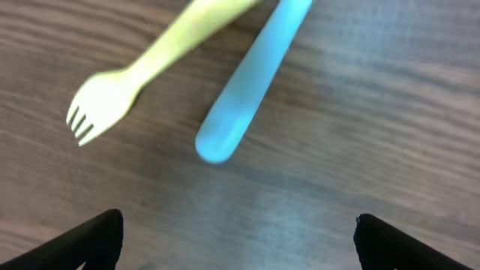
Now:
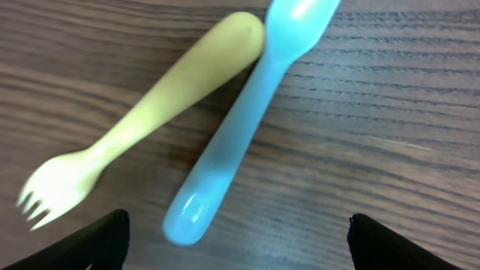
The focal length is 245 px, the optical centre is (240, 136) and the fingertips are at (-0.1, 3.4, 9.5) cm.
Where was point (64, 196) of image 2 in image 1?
[107, 113]
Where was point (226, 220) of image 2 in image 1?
[253, 142]
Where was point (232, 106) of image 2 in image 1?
[257, 37]
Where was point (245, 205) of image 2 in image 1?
[272, 128]
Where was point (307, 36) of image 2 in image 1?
out of view
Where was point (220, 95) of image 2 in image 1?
[247, 22]
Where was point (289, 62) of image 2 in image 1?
out of view
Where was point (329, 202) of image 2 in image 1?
[355, 127]
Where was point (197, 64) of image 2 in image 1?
out of view
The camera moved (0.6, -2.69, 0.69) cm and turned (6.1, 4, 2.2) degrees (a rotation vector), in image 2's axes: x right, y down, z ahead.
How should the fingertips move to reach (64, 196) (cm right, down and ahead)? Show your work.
Match in image 1: (107, 113)
Lens distortion: small
Without the rotation = (107, 113) rotated by (-6.1, -4, -2.2) degrees = (84, 144)
Parallax in y = 144 − 196 = -52 px
Pixels from centre = 144 − 136 = 8 px
Depth = (focal length × move down − pixels from centre × move ahead) ÷ parallax = (245 × (-2.69) − 8 × 0.69) ÷ (-52) = (-659.05 − 5.52) ÷ (-52) = -664.57 ÷ (-52) = 12.8 cm
Right of the camera = (x − centre x) × depth ÷ focal length = (64 − 240) × 12.8 ÷ 245 = -9.2 cm
Down from the camera = (y − centre y) × depth ÷ focal length = (196 − 136) × 12.8 ÷ 245 = 3.1 cm
From the fingertips = (right, down, depth) − fingertips = (-9.2, 3.1, 12.8) − (-0.1, 3.4, 9.5) = (-9.1, -0.3, 3.3) cm
Between the fingers? no
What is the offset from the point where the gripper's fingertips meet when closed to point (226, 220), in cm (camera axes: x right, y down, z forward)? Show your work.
Match in image 1: (253, 142)
Lens distortion: small
Without the rotation = (253, 142) rotated by (-6.1, -4, -2.2) degrees = (237, 168)
Parallax in y = 168 − 220 = -52 px
Pixels from centre = 168 − 136 = 32 px
Depth = (focal length × move down − pixels from centre × move ahead) ÷ parallax = (245 × (-2.69) − 32 × 0.69) ÷ (-52) = (-659.05 − 22.08) ÷ (-52) = -681.13 ÷ (-52) = 13.1 cm
Right of the camera = (x − centre x) × depth ÷ focal length = (226 − 240) × 13.1 ÷ 245 = -0.7 cm
Down from the camera = (y − centre y) × depth ÷ focal length = (220 − 136) × 13.1 ÷ 245 = 4.5 cm
From the fingertips = (right, down, depth) − fingertips = (-0.7, 4.5, 13.1) − (-0.1, 3.4, 9.5) = (-0.6, 1.1, 3.6) cm
Between the fingers? no
